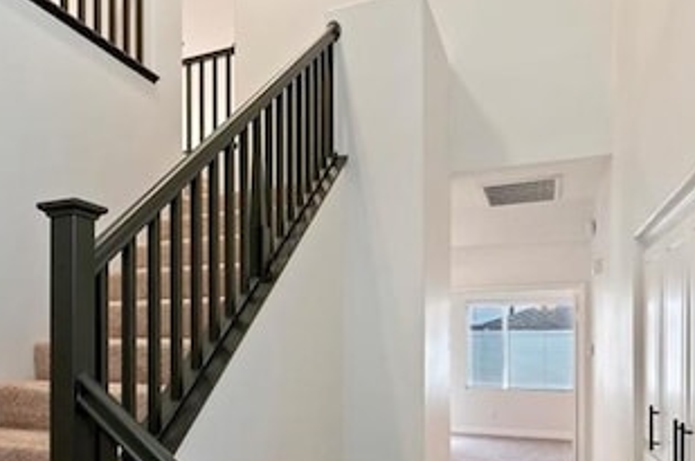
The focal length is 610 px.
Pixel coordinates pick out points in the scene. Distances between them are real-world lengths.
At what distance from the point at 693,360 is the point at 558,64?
279 centimetres

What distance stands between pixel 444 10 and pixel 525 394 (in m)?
7.55

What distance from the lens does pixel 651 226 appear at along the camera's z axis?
3.01 metres

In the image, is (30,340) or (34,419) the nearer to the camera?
(34,419)

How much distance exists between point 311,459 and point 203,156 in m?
1.63

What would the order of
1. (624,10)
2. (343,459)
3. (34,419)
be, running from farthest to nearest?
(624,10) → (343,459) → (34,419)

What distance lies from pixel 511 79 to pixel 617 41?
25.7 inches

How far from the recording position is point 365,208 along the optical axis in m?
3.66

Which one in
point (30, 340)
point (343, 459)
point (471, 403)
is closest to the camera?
point (30, 340)

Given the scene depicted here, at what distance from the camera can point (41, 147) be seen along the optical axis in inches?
116

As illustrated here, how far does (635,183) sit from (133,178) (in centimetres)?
276

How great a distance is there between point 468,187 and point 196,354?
3.73m

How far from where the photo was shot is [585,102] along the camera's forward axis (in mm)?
4565

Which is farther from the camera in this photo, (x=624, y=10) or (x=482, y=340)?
(x=482, y=340)

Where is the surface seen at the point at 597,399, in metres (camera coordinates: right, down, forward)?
(1.91, 1.35, 5.01)

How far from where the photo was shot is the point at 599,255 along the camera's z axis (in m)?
5.23

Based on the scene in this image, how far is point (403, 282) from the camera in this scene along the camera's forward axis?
351 centimetres

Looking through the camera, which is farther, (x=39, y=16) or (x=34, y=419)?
(x=39, y=16)

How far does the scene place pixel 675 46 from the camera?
258 centimetres

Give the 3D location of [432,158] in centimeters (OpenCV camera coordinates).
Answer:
(48, -40, 394)

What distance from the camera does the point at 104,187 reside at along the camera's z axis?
341 cm

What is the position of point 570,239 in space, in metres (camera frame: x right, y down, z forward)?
(2.42, 0.17, 7.45)

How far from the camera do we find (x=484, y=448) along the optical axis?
30.7ft
